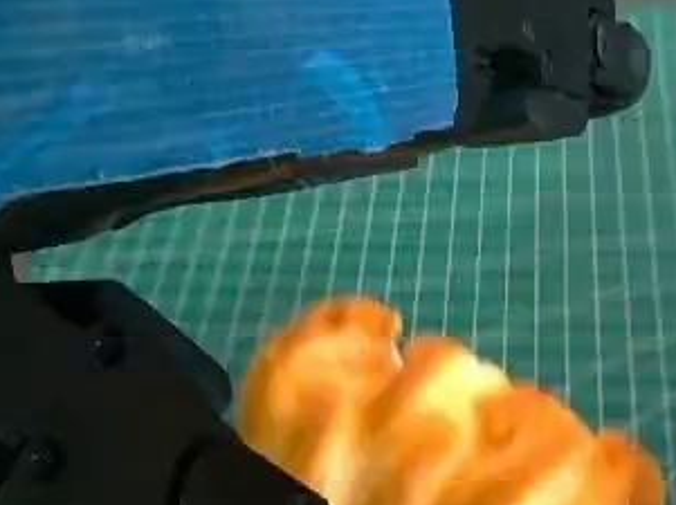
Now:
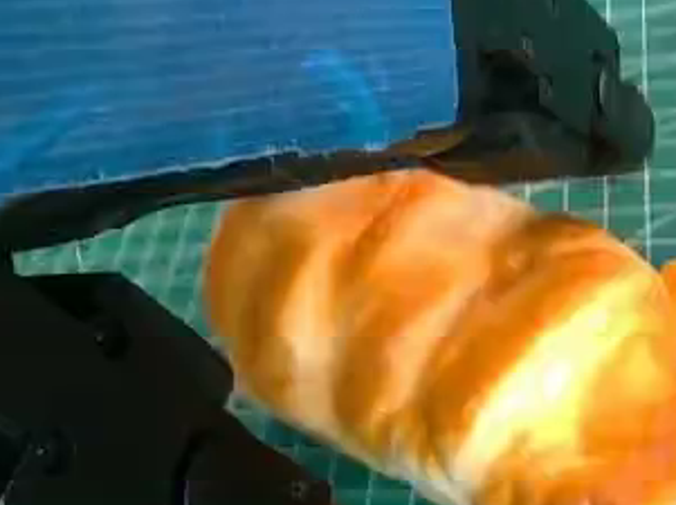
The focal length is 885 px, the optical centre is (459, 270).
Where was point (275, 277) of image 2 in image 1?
[314, 420]
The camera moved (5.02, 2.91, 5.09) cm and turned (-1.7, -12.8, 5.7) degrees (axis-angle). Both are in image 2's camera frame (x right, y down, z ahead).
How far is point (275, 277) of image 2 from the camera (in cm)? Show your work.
Same point in image 1: (314, 420)
Lens distortion: small
Corrected for the turn = (314, 420) rotated by (1.7, 12.8, -5.7) degrees = (527, 395)
Parallax in x = 527 - 275 = 252 px
Pixels from centre = 527 - 459 = 68 px
Depth = (focal length * move right - pixels from centre * move ahead) / parallax = (885 * 5.02 - 68 * 5.09) / 252 = (4442.7 - 346.12) / 252 = 4096.58 / 252 = 16.3 cm
